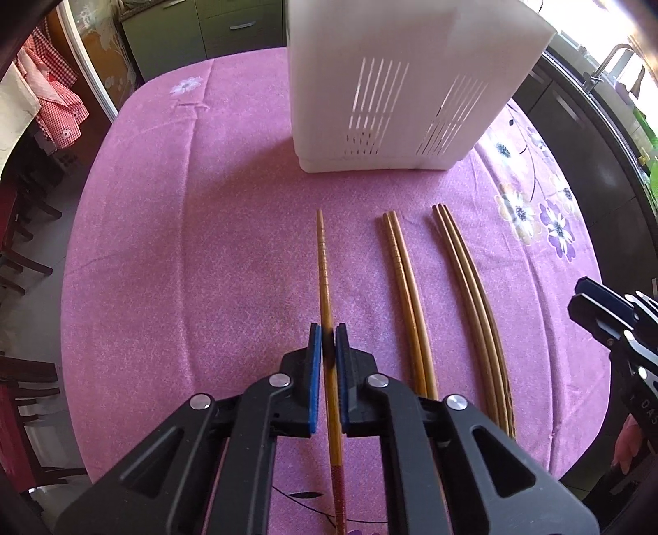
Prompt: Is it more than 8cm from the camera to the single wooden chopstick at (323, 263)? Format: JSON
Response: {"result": true}

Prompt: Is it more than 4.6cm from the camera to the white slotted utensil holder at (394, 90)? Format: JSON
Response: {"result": true}

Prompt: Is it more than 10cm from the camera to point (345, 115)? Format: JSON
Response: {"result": true}

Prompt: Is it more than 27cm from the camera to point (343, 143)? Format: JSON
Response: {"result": false}

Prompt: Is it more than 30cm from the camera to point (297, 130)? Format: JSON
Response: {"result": false}

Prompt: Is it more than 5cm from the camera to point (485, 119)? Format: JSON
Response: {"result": true}

